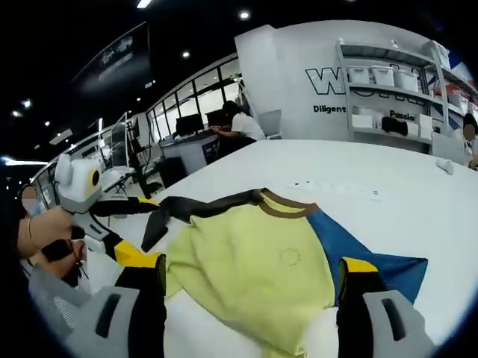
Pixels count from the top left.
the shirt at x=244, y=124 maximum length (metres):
0.44
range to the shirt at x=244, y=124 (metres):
1.95
